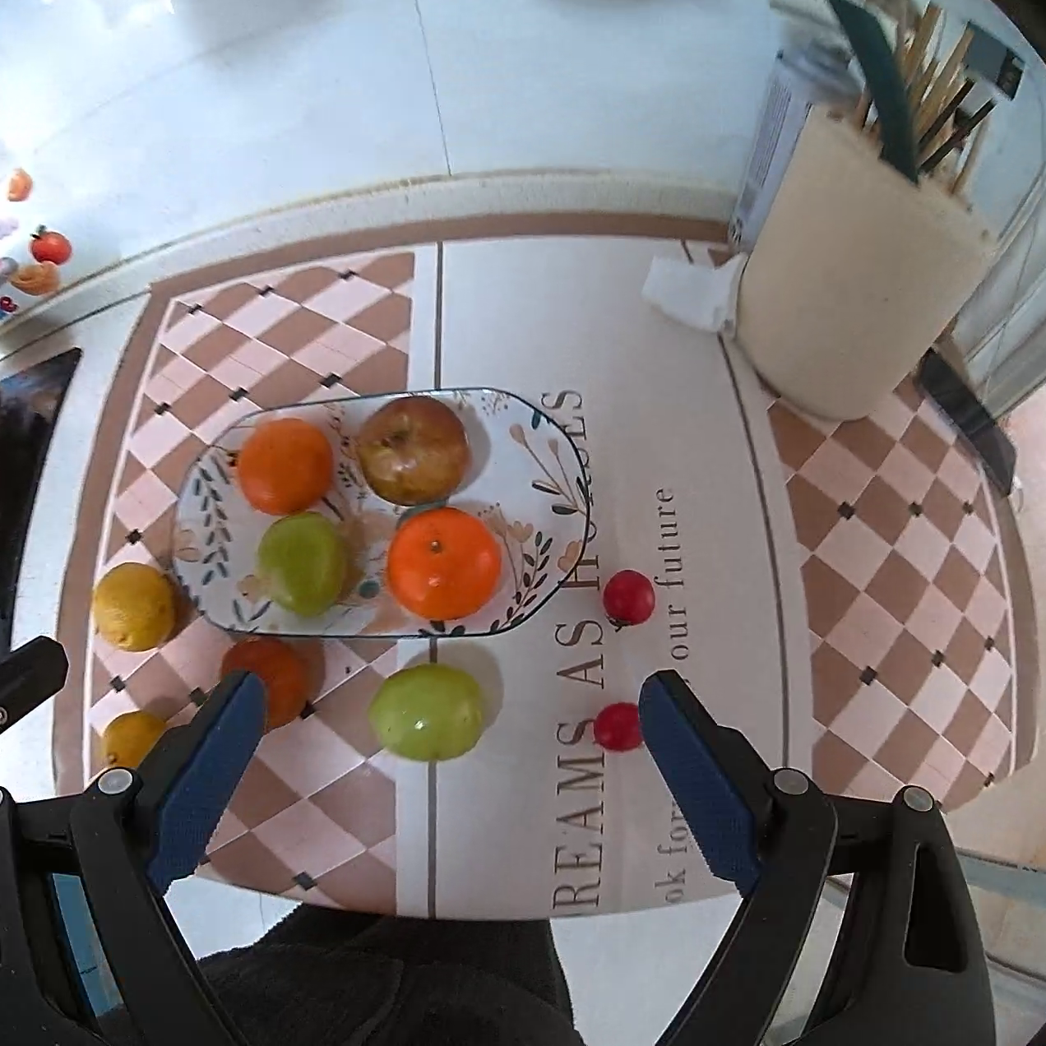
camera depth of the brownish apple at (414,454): 27.1 cm
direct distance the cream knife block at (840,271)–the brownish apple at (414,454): 28.3 cm
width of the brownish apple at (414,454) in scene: 6.1 cm
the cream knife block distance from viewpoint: 20.3 cm
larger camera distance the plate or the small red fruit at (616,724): the plate
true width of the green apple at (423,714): 5.9 cm
